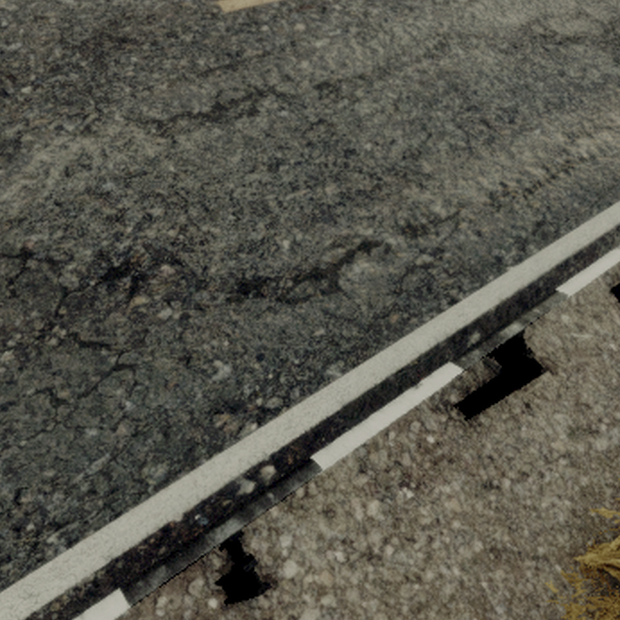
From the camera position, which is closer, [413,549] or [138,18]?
[413,549]

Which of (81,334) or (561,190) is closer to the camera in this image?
(81,334)

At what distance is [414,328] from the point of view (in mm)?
4301

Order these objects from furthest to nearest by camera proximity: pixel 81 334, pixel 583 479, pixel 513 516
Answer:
pixel 583 479
pixel 513 516
pixel 81 334

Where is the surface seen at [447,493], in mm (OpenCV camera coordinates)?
(866, 1186, 3951)

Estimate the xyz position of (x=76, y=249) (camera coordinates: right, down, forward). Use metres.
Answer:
(-1.59, -0.41, 3.70)

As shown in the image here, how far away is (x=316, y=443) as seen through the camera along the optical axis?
12.3ft

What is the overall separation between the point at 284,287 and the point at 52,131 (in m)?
2.11

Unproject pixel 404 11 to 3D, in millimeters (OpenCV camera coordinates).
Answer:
(981, -3206, 6093)

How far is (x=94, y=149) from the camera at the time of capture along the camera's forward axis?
4099 millimetres

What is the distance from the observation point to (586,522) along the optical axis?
164 inches

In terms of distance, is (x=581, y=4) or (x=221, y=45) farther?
(x=581, y=4)

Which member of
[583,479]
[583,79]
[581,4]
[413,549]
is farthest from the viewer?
[581,4]

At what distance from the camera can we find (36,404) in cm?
321

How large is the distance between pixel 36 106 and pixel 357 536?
150 inches

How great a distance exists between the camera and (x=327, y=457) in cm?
282

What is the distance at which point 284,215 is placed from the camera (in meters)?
4.36

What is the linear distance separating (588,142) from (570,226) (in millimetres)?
1211

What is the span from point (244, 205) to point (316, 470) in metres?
2.24

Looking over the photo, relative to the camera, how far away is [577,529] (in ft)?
13.5

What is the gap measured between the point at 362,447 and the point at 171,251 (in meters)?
1.85

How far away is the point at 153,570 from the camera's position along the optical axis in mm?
2383

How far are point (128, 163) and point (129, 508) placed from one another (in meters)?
2.43
